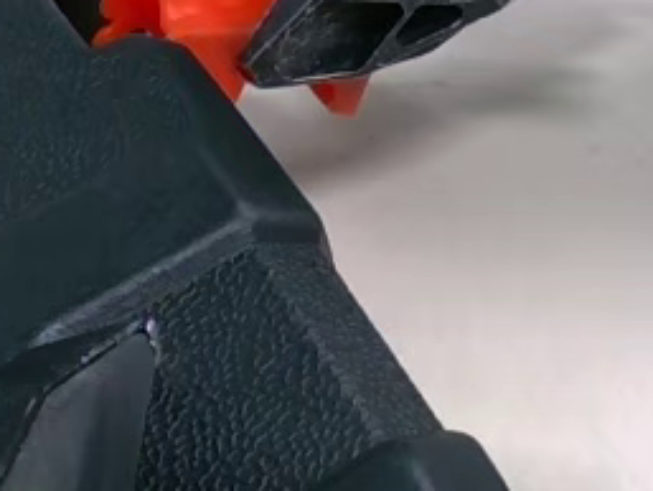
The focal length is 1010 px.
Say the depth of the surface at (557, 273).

18.0 cm

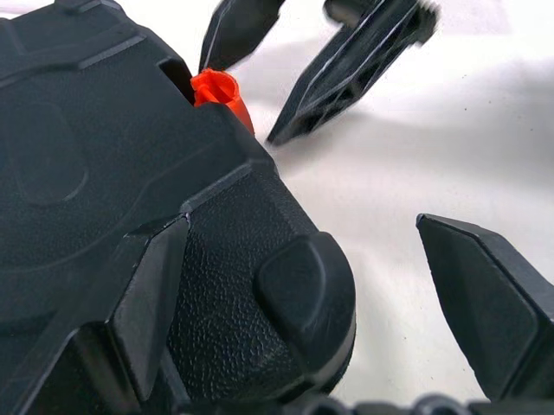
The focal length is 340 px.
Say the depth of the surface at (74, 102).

13.8 cm

